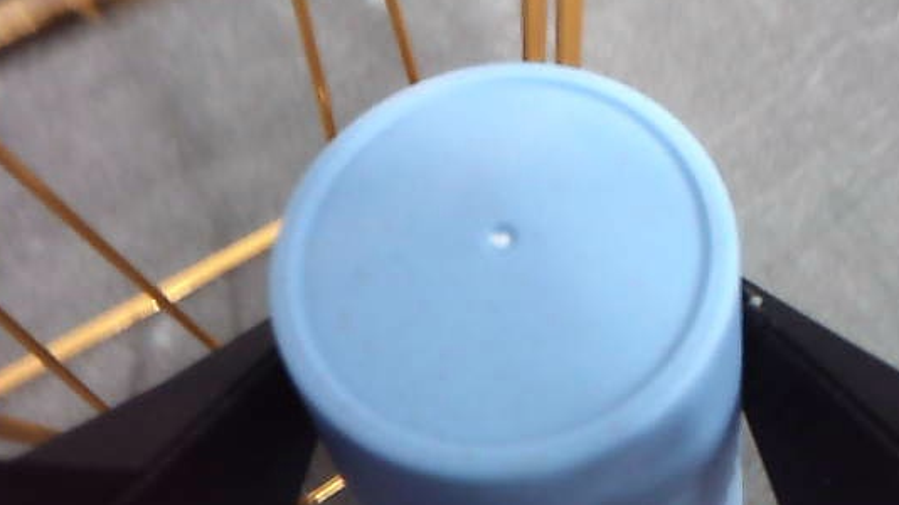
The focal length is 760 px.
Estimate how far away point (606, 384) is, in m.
0.082
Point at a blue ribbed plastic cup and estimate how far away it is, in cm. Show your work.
Pixel: (507, 273)
Opposite edges: (273, 309), (739, 309)
Apparent size = 739 − 273 = 466 px
Actual size ≈ 5.5 cm
Distance = focal length × actual size / apparent size = 760 × 5.5 / 466 = 9.0 cm
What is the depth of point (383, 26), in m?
0.326
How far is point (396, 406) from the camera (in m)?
0.082
